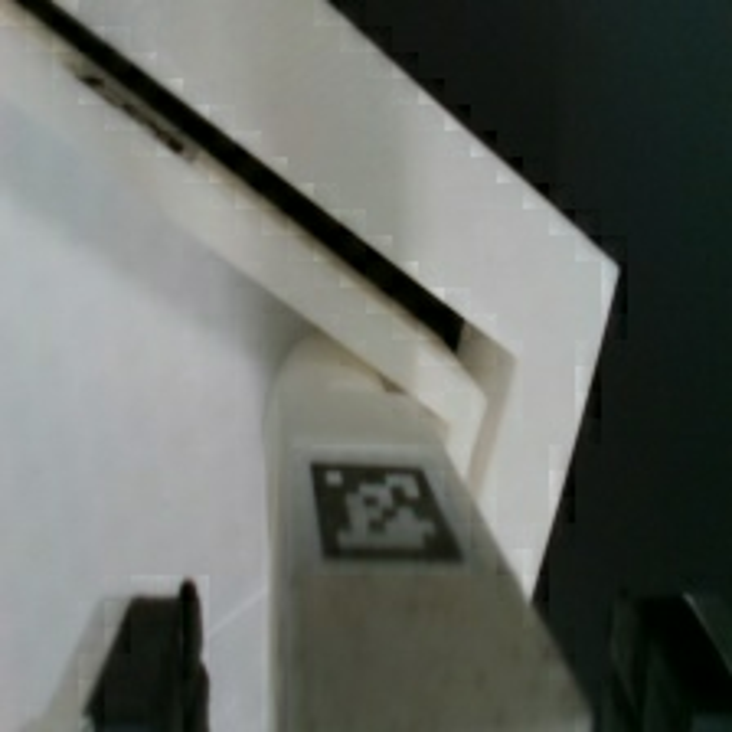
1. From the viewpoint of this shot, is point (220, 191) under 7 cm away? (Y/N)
N
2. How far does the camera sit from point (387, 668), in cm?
~6.1 cm
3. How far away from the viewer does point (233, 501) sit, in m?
~0.131 m
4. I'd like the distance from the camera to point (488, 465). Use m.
~0.117 m
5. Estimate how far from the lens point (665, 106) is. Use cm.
~14.6 cm
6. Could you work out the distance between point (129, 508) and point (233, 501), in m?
~0.025 m
